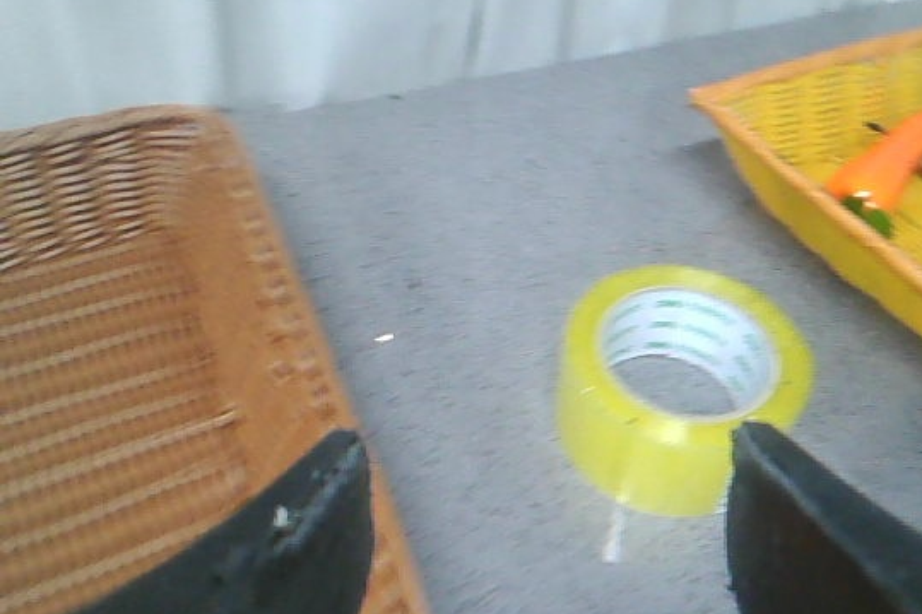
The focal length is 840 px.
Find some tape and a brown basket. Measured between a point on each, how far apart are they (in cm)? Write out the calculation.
Tape: pixel (659, 460), depth: about 34.5 cm
Brown basket: pixel (168, 380), depth: about 37.6 cm
Offset across the image: about 21.6 cm
Depth offset = 37.6 - 34.5 = 3.1 cm
Distance = sqrt(offset across the image^2 + depth offset^2) = sqrt(21.6^2 + 3.1^2) = 21.8 cm
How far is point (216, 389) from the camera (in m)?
0.371
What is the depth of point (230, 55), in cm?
53.1
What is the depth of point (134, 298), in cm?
40.4
